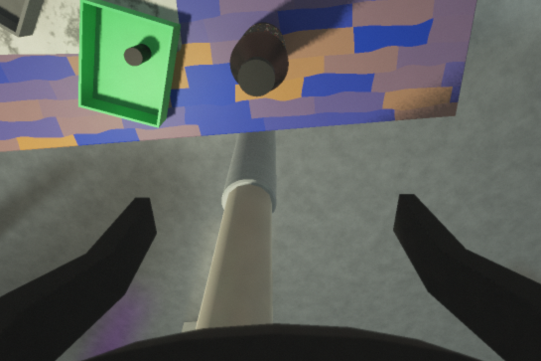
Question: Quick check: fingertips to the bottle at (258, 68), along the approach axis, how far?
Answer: Still 16.5 centimetres.

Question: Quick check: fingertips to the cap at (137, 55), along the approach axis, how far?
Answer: Still 31.1 centimetres.

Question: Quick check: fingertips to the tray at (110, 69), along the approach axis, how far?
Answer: Still 34.4 centimetres.

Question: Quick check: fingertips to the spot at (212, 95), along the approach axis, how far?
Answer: Still 34.9 centimetres.

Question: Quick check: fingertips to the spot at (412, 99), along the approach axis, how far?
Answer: Still 34.7 centimetres.

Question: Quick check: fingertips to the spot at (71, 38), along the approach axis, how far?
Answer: Still 34.6 centimetres.

